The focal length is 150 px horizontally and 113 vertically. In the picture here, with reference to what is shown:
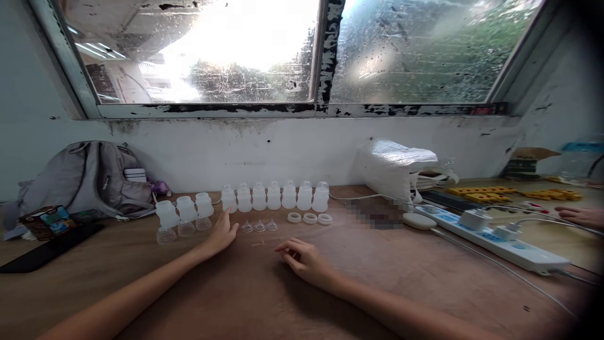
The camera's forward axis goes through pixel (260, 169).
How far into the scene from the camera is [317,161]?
693 mm

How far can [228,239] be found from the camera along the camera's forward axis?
345 mm

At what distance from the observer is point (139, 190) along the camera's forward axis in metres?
0.561

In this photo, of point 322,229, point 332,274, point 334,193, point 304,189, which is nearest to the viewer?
point 332,274

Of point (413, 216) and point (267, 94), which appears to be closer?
point (413, 216)

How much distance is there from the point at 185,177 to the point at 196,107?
15.53 inches

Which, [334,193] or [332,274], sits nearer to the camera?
[332,274]

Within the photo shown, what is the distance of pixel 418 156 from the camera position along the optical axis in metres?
0.447

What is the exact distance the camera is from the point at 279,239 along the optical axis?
0.399m

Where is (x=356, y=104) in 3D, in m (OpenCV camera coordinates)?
(0.437, -0.397, 0.683)

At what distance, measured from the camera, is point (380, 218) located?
0.481m

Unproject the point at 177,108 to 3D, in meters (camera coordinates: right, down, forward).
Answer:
(-0.333, -0.324, 0.596)

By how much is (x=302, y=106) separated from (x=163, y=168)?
0.692 meters

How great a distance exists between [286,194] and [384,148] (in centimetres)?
45.3

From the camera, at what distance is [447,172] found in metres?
0.716

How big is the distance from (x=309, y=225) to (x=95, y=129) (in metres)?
0.890

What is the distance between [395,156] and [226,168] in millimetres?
631

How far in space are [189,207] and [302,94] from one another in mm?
704

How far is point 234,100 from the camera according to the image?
610mm

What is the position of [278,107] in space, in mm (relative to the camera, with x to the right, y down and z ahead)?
(74, -343, 616)

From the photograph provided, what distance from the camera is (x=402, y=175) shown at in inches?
17.75

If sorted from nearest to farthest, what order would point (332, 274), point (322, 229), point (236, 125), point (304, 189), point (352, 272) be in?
point (332, 274) → point (352, 272) → point (322, 229) → point (304, 189) → point (236, 125)
